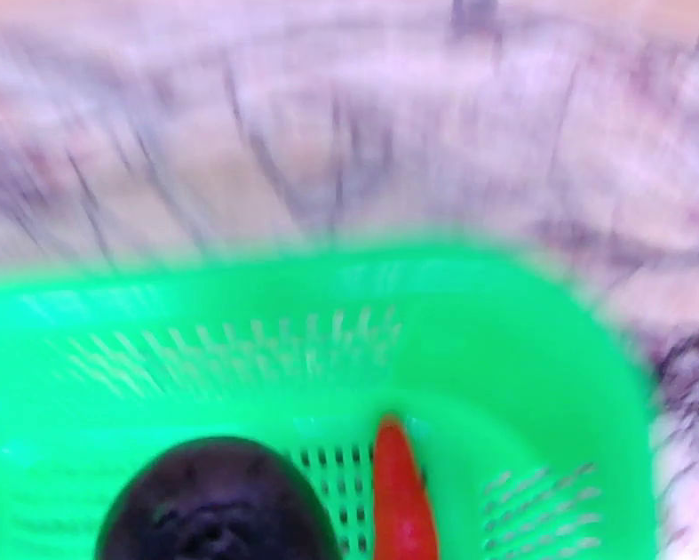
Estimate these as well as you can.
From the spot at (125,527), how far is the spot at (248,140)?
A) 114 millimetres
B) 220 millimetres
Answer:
B
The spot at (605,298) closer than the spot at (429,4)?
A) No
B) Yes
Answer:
B
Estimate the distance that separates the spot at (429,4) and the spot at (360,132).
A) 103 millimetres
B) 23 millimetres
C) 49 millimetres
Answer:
A
